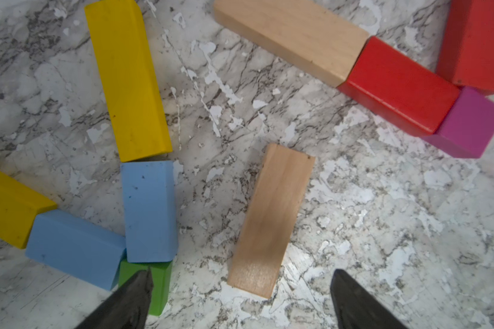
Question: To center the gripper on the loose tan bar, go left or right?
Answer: Right

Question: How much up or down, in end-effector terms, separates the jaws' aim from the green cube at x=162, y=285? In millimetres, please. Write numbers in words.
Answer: Thirty-two millimetres down

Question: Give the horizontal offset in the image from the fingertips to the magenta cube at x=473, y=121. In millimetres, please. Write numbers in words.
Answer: One hundred forty millimetres right

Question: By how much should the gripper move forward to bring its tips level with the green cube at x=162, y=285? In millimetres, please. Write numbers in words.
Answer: Eighteen millimetres

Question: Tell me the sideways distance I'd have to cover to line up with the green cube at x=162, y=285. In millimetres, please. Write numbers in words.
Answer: Forty-seven millimetres left

